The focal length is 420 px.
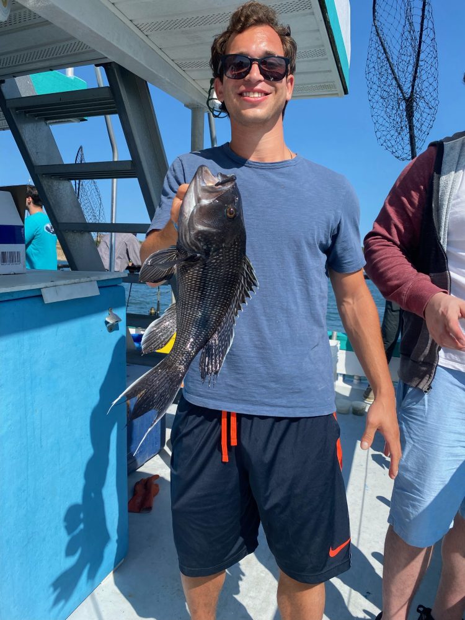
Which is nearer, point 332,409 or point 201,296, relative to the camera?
point 201,296

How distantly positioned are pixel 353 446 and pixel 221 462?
3.10 metres

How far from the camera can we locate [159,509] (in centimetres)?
330

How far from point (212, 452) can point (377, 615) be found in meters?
1.50

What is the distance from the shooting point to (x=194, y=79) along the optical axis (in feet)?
13.3

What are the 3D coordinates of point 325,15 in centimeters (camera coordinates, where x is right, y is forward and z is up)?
(66, 294, 208)

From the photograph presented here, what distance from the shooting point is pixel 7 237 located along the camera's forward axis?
2.37 metres

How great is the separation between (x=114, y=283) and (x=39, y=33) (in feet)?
7.79

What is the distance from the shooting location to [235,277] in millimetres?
1507

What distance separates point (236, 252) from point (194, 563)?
1.42 metres

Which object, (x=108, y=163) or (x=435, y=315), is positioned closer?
(x=435, y=315)

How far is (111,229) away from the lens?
385cm

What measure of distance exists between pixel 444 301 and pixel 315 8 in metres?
2.31

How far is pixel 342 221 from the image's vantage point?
71.1 inches

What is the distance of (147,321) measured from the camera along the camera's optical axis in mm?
5066

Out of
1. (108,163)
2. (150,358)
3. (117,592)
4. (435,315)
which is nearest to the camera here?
(435,315)

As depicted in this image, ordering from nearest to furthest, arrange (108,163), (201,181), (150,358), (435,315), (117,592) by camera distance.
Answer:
(201,181), (435,315), (117,592), (108,163), (150,358)

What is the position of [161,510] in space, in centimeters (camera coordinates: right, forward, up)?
(-56, 330, -159)

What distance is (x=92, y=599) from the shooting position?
8.05 ft

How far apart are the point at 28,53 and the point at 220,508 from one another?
3.93 meters

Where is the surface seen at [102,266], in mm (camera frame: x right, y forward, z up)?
(-1389, 4445, 467)

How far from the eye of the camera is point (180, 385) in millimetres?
1529

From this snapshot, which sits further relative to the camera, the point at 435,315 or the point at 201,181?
the point at 435,315
